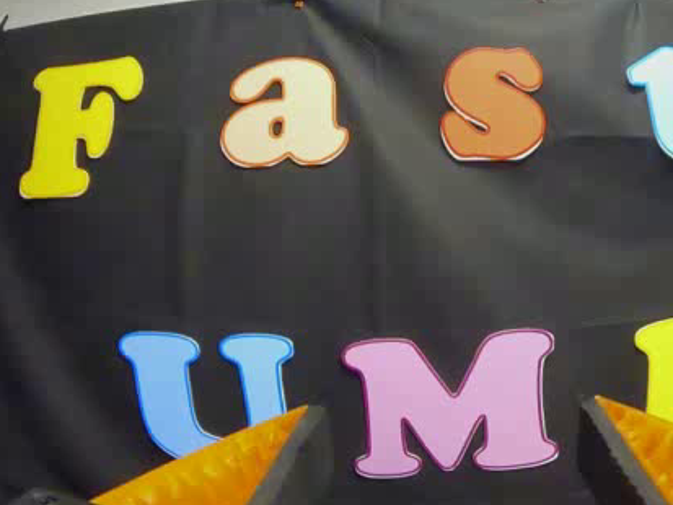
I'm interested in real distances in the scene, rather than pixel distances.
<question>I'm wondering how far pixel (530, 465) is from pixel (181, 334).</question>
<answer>655 millimetres</answer>
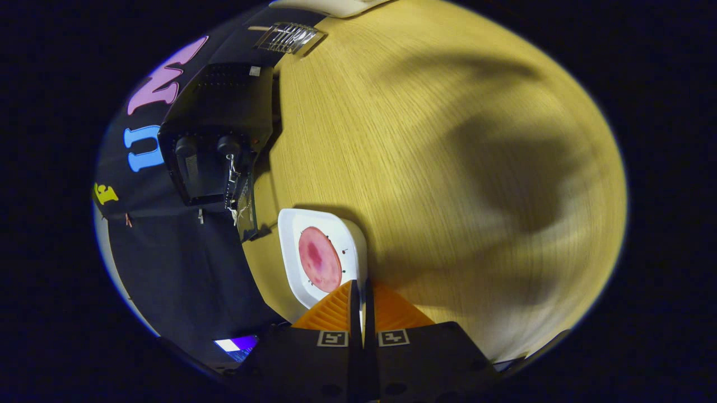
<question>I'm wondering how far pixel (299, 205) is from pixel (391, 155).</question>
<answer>136 millimetres</answer>
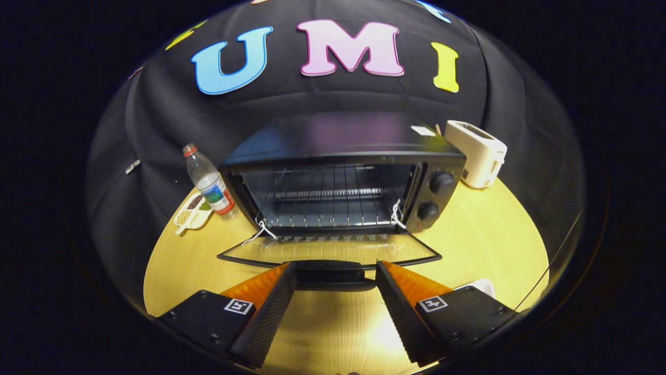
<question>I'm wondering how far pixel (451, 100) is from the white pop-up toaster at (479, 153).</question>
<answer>404 millimetres</answer>
